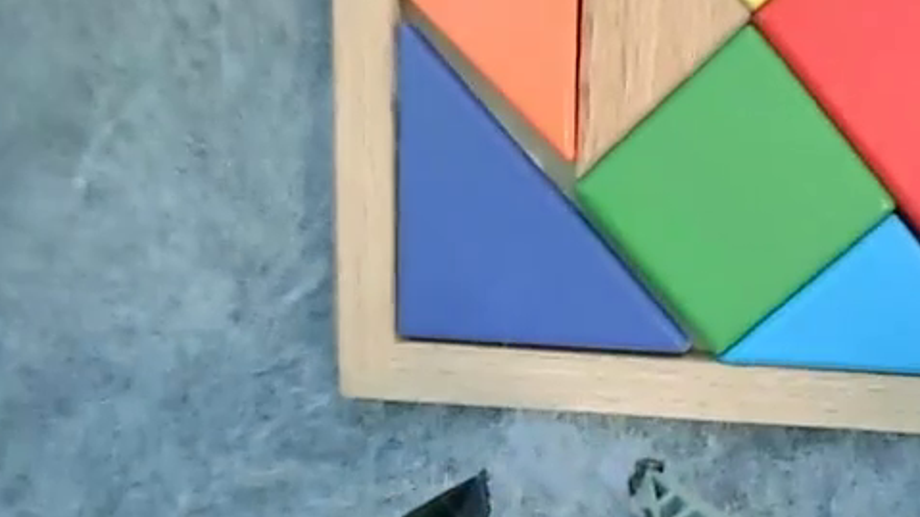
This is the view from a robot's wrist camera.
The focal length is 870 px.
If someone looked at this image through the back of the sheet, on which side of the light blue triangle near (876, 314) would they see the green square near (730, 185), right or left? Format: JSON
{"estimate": "right"}
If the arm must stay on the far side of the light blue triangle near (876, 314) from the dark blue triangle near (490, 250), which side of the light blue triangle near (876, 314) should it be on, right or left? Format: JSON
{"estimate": "right"}
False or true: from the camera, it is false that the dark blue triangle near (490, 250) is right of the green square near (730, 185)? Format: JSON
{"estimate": "true"}
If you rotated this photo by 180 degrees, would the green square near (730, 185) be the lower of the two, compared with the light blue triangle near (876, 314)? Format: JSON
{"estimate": "yes"}
